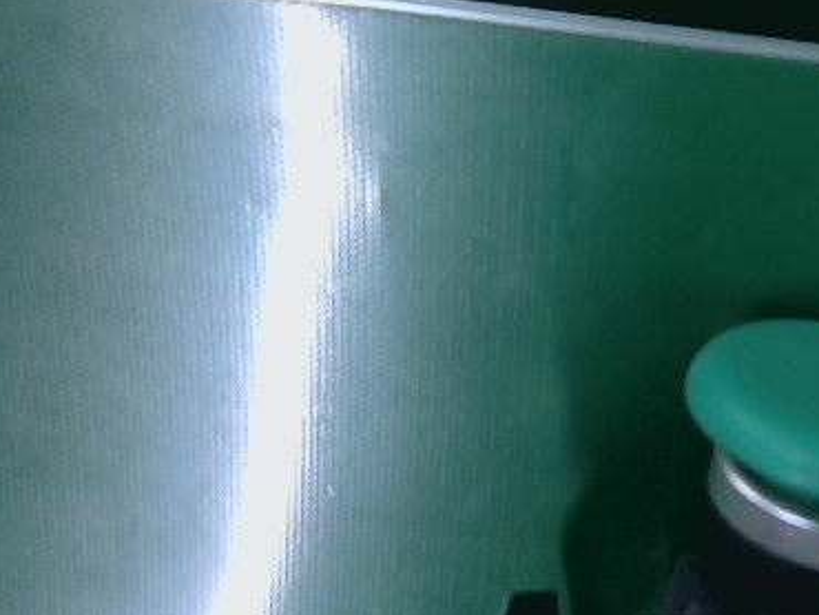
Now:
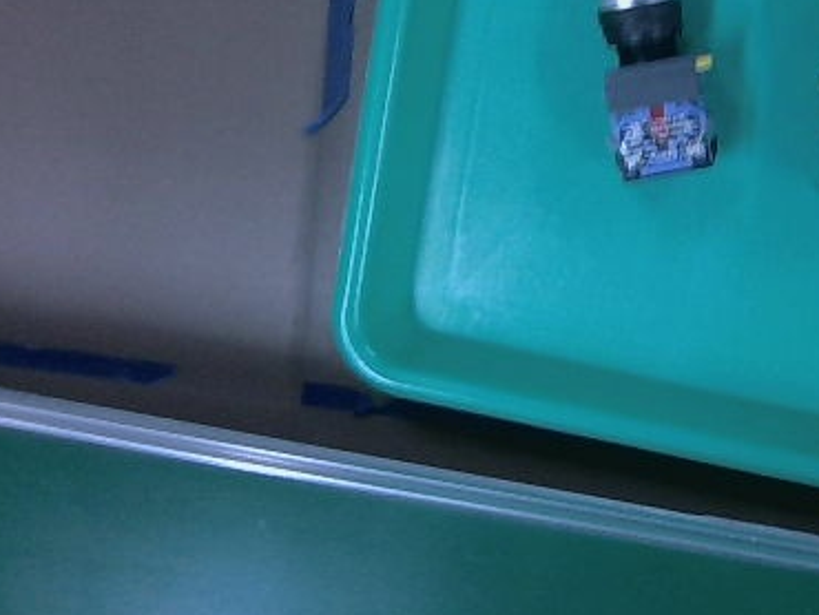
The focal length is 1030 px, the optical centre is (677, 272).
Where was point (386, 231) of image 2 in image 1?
out of view
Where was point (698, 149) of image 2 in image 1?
out of view
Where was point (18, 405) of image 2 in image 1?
out of view
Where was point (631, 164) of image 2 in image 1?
out of view
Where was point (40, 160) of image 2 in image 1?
out of view
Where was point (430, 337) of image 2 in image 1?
out of view
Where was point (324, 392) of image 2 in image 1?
out of view
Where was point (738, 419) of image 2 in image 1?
out of view
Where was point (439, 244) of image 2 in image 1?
out of view
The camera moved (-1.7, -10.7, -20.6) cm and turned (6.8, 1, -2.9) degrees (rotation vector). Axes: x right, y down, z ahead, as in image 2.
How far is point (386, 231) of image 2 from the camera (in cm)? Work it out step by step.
In image 1: out of view, so can't triangulate
Depth ≈ 37.7 cm
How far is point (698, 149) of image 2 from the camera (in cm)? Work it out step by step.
In image 1: out of view, so can't triangulate
Depth ≈ 35.5 cm
